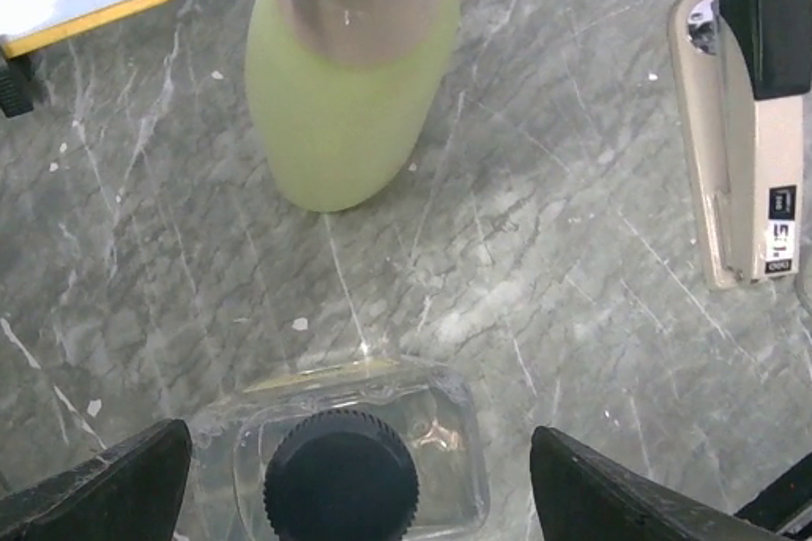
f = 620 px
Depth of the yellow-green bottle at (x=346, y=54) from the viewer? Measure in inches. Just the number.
6.6
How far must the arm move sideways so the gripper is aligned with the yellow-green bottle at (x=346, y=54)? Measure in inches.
0.3 to the left
